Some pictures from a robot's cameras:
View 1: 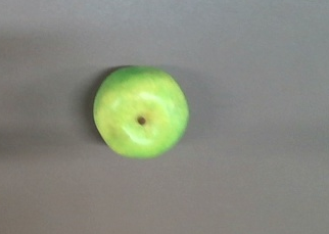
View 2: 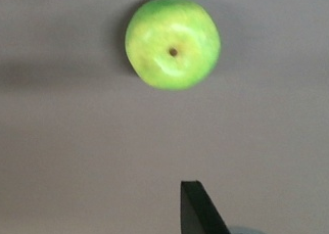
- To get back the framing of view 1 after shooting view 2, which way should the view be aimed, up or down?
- Up.
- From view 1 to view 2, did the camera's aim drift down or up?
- Down.
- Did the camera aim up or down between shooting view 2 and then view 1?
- Up.
